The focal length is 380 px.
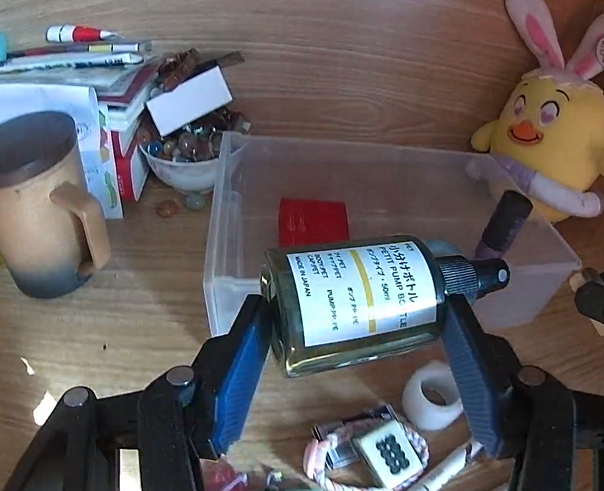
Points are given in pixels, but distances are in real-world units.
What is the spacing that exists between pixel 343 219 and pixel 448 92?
0.754 ft

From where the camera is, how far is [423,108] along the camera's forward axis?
41.0 cm

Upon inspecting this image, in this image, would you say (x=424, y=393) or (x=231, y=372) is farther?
(x=424, y=393)

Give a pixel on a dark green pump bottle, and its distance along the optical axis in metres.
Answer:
(358,301), 0.099 metres

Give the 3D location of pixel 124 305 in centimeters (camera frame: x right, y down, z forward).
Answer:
(-13.2, 4.6, 25.3)

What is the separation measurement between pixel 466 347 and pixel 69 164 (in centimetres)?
23.7

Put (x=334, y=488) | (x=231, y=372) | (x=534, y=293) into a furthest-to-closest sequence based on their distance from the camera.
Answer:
1. (x=534, y=293)
2. (x=334, y=488)
3. (x=231, y=372)

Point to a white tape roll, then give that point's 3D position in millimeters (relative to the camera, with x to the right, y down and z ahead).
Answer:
(433,396), at (78, 95, 209)

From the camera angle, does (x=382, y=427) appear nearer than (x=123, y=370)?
Yes

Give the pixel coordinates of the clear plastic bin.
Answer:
(235,241)

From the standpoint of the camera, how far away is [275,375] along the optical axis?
23.0cm

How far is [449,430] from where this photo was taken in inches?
8.04

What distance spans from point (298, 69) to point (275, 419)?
32.7 cm

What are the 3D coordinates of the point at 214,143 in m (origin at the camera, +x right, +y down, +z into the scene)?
(-0.080, -0.088, 0.318)

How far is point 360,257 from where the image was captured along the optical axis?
10.8 centimetres

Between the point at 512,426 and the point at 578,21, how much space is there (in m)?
0.524

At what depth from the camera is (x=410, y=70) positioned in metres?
0.376

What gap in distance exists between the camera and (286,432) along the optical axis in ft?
0.661

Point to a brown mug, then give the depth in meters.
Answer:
[34, 210], 0.191 meters

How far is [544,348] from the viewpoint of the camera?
0.828 feet

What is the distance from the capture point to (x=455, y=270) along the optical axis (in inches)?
4.54
